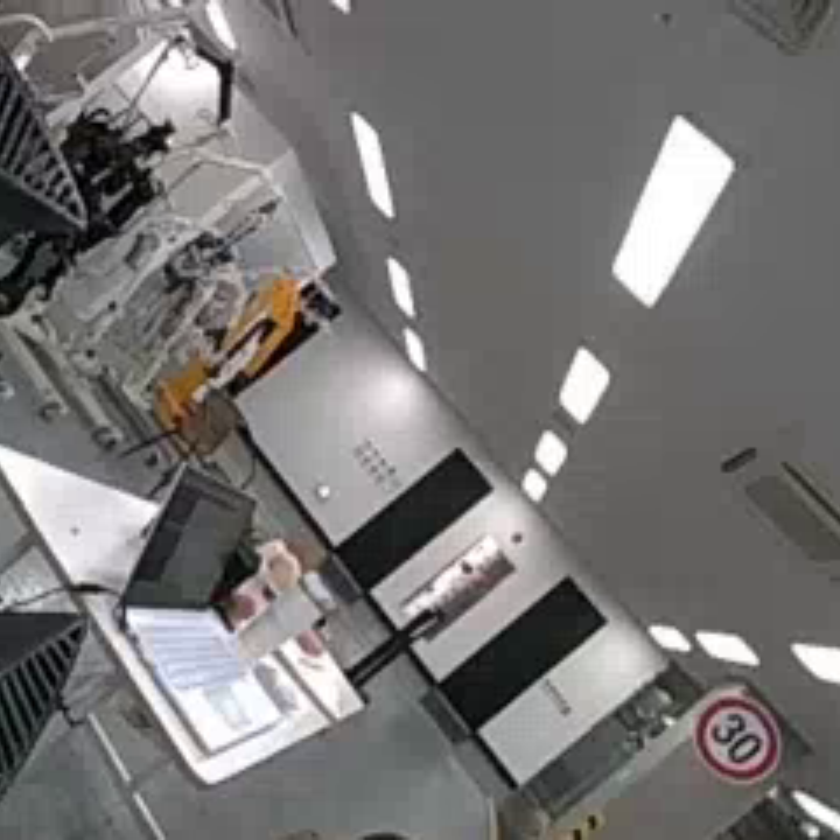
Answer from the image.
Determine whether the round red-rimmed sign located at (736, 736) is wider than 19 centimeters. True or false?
true
